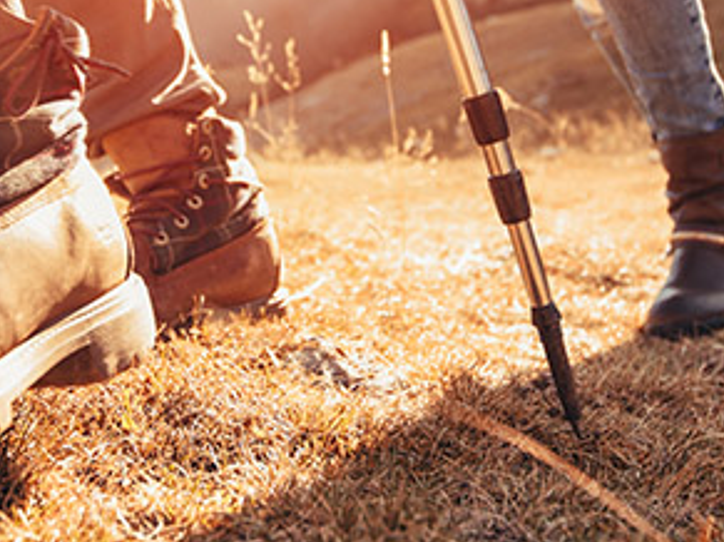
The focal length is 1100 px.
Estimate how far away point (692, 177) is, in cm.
113.8
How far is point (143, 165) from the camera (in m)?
1.00
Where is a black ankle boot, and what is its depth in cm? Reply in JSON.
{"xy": [710, 239], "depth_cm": 113.7}
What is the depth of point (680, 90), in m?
1.14
